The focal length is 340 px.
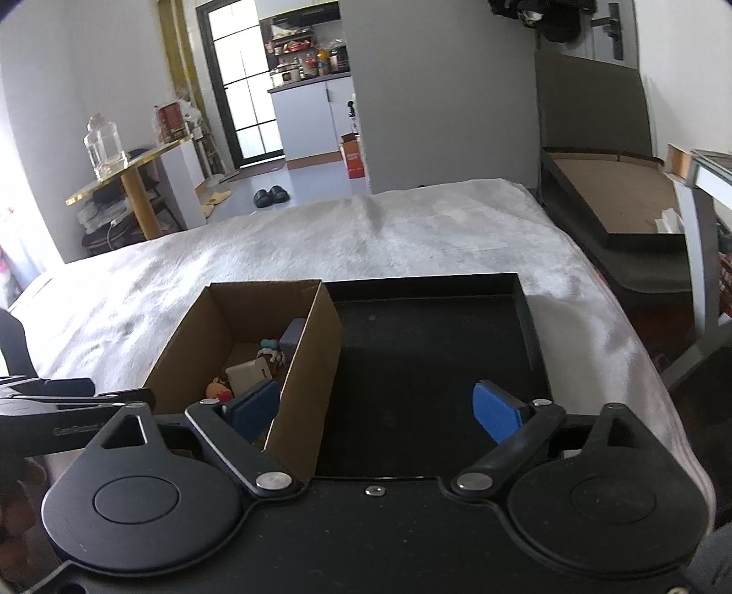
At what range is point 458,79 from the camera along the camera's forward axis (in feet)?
4.043

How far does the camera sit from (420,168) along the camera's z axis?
150.7cm

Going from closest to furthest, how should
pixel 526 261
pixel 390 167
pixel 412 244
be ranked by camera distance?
pixel 526 261 < pixel 412 244 < pixel 390 167

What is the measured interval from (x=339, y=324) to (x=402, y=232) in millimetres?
284

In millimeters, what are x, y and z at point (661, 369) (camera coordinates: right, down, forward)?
(582, 138, 500)

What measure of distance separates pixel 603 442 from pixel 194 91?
348.5 cm

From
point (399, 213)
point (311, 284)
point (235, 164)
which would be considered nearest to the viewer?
point (311, 284)

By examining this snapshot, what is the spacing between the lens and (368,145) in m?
1.441

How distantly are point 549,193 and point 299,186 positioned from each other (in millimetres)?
1847

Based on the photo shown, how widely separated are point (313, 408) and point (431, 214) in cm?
44.7

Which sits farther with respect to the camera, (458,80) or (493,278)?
(458,80)

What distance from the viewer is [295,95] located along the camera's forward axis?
219.6cm

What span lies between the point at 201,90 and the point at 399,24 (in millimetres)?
2308

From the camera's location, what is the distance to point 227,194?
91.63 inches

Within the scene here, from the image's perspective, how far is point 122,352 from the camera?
1.401 feet

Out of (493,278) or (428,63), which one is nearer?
(493,278)

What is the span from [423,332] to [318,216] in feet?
1.360

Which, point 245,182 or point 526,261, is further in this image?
point 245,182

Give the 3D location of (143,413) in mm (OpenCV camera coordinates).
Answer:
(-62, 30, 73)

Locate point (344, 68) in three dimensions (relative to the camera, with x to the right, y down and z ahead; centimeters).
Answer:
(-22.8, -182.5, 222.2)

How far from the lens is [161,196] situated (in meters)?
1.468

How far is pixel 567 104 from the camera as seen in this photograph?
24.16 inches

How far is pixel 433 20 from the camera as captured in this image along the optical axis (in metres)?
1.066
